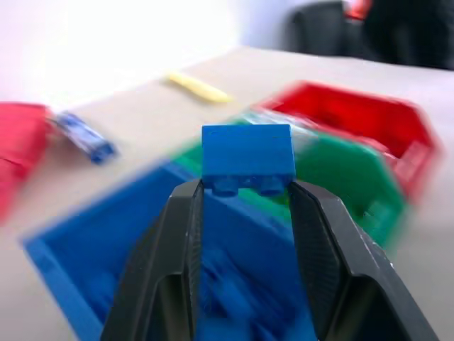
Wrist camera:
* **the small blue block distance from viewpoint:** 9.6 centimetres
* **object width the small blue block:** 3.1 centimetres
